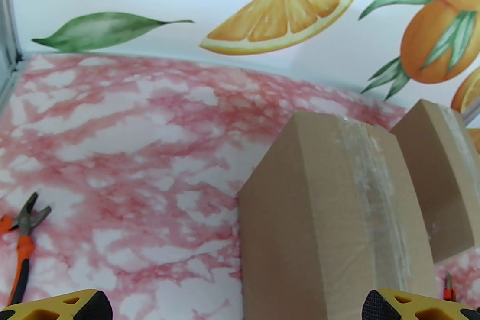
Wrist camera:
If this photo were cropped to just its right half, would most of the orange cutter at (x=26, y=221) survive the crop?
no
Is the claim 'the orange cutter is not on the left side of the photo' correct?
no
